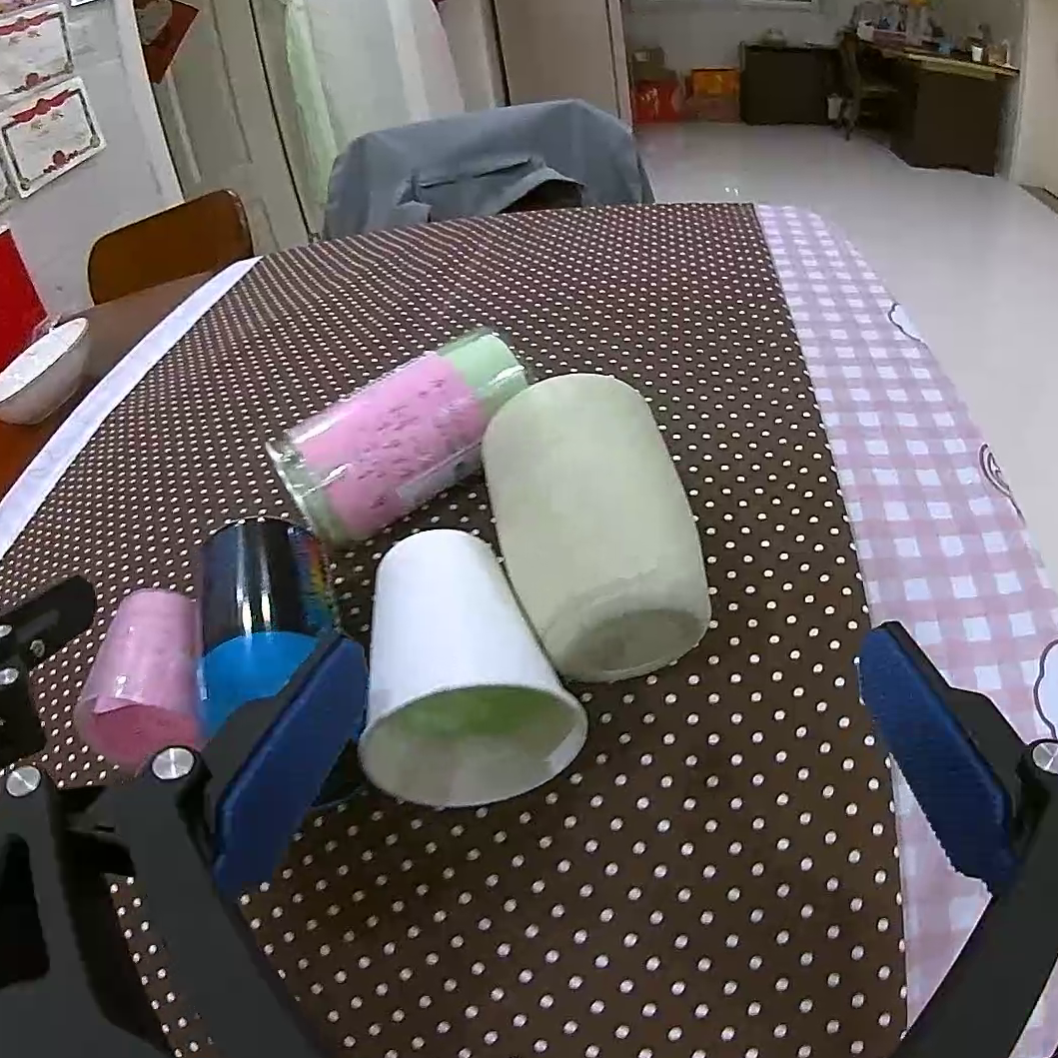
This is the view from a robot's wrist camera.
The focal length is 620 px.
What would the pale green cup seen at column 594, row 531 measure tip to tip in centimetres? 12.2
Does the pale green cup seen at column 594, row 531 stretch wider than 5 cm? Yes.
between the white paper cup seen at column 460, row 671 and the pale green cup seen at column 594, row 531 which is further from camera pale green cup
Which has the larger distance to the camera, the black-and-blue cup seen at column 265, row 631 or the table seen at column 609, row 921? black-and-blue cup
